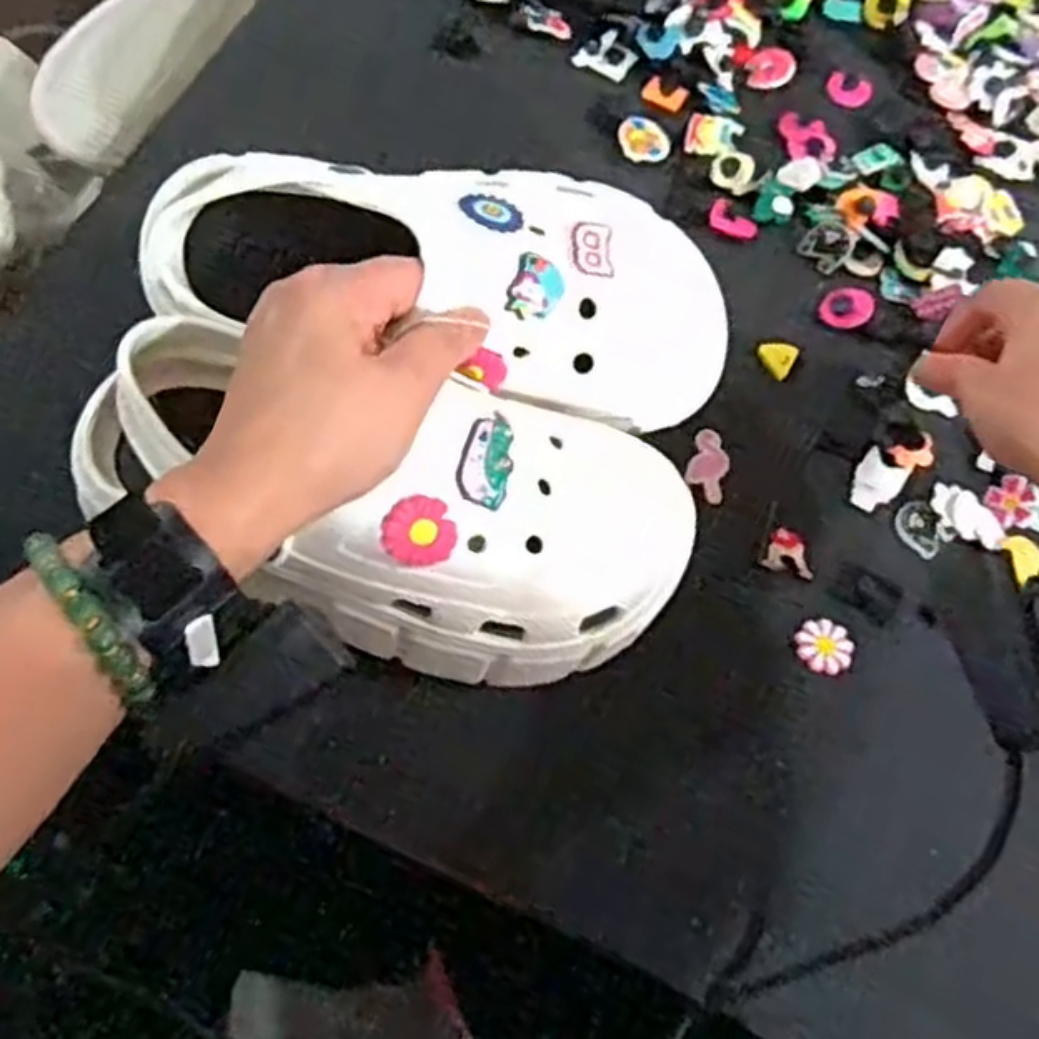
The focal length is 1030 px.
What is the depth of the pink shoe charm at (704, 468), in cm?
50.2
